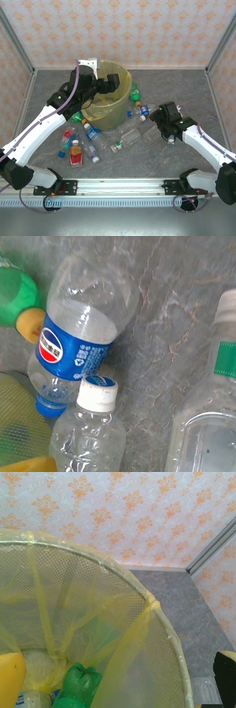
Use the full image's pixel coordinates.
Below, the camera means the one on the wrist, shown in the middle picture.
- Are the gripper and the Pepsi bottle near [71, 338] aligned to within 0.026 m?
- no
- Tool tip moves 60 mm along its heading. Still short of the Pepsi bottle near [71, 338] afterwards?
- yes
